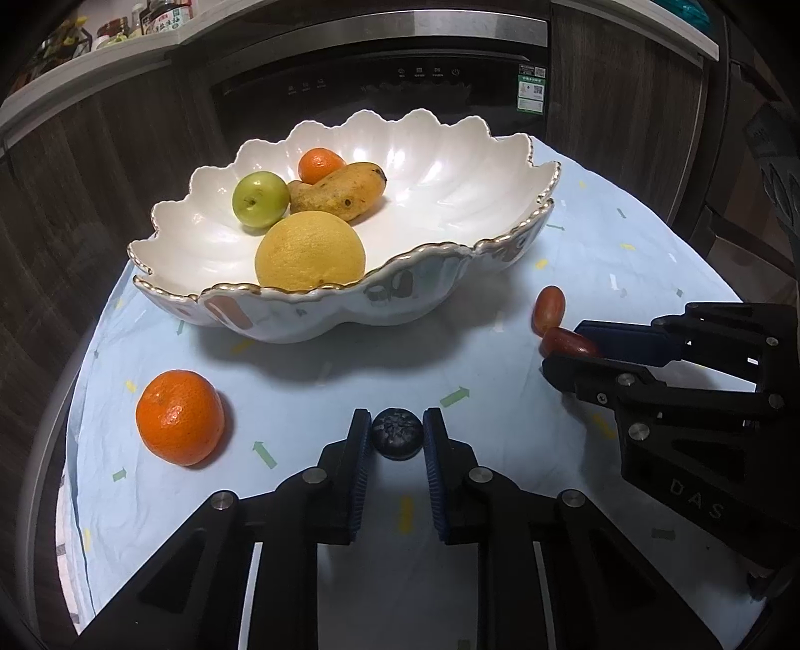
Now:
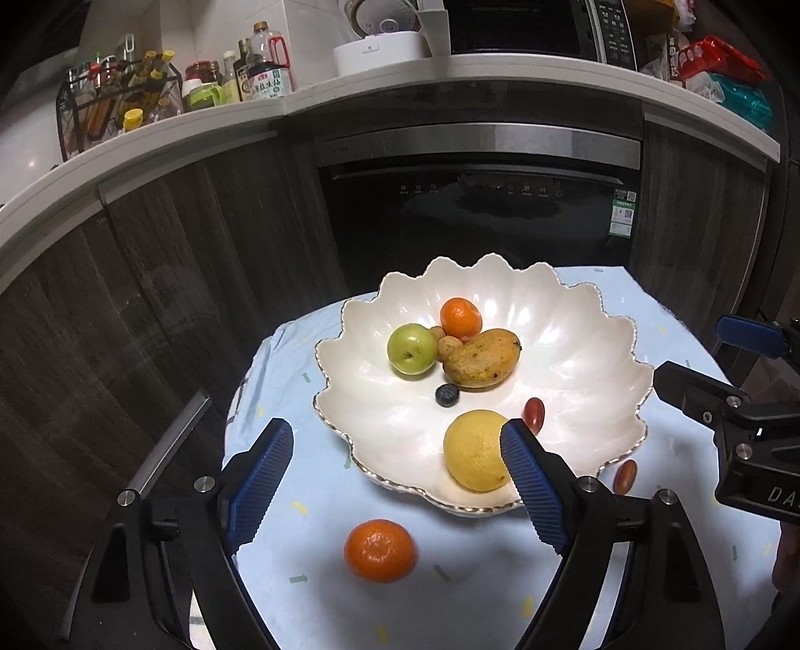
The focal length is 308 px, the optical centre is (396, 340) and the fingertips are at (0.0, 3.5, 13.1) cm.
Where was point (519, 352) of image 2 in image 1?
[384, 182]
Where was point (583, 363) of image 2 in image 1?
[473, 191]
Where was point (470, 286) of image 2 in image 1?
[339, 144]
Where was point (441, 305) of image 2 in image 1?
[299, 159]
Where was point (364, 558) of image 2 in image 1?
[152, 421]
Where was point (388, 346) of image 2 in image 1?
[233, 199]
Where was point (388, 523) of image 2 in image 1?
[184, 370]
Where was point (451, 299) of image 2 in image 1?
[311, 150]
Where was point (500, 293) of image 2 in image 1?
[373, 146]
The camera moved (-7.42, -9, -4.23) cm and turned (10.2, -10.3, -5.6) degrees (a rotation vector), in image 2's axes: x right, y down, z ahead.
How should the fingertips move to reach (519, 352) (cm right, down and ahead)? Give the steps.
Same point in image 1: (384, 182)
Lens distortion: too large to triangulate
Estimated depth: about 26.7 cm
Right of the camera: about 11.4 cm
Down from the camera: about 1.1 cm
Offset = (right, down, depth) - fingertips = (11.4, 1.1, 26.7) - (0.0, 3.5, 13.1) = (11.4, -2.4, 13.6) cm
Between the fingers? no
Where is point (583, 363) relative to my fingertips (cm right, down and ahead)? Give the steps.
Same point in image 1: (473, 191)
Lens distortion: too large to triangulate
Estimated depth: about 26.1 cm
Right of the camera: about 18.4 cm
Down from the camera: about 2.2 cm
Offset = (right, down, depth) - fingertips = (18.4, 2.2, 26.1) - (0.0, 3.5, 13.1) = (18.4, -1.3, 13.0) cm
Between the fingers? no
